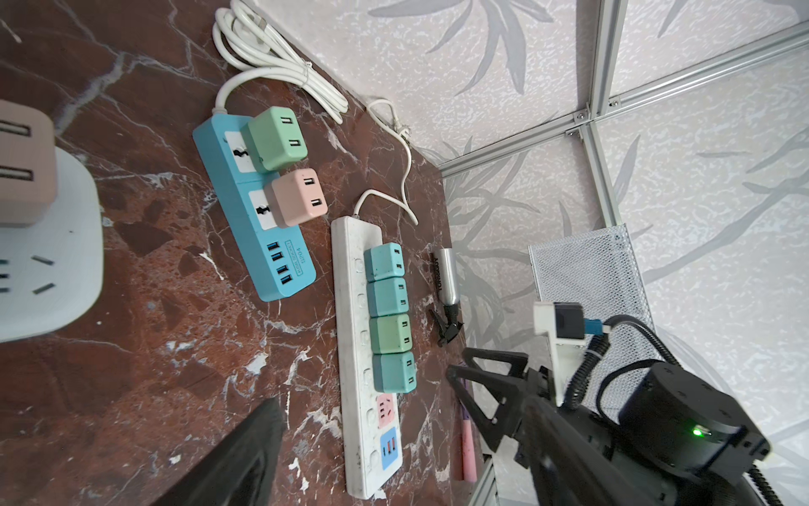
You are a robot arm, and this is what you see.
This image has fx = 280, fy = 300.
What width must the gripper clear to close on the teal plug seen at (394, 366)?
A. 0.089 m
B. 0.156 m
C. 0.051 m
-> C
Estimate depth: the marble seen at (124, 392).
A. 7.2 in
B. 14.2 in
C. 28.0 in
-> A
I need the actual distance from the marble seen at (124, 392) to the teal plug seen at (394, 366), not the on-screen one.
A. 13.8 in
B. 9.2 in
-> B
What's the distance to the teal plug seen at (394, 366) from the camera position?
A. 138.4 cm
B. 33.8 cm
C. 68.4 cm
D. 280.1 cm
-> B
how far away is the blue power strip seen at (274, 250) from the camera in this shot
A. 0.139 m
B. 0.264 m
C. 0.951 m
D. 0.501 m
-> B
